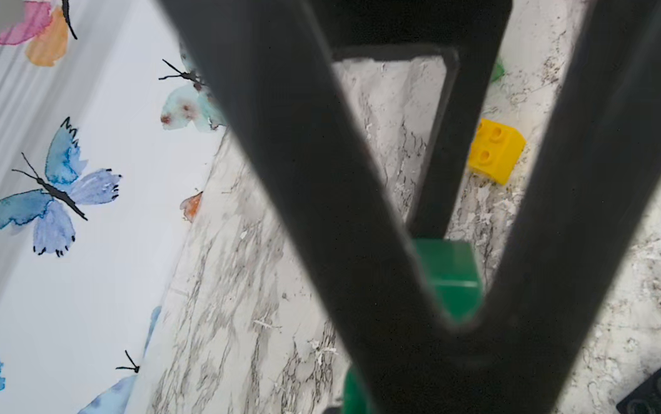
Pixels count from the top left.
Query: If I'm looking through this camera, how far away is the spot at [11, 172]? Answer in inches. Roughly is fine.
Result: 19 inches.
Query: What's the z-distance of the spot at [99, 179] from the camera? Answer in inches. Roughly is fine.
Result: 21 inches.
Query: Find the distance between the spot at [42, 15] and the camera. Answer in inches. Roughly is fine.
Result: 20 inches.
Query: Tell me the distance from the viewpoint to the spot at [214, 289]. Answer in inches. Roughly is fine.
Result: 19 inches.
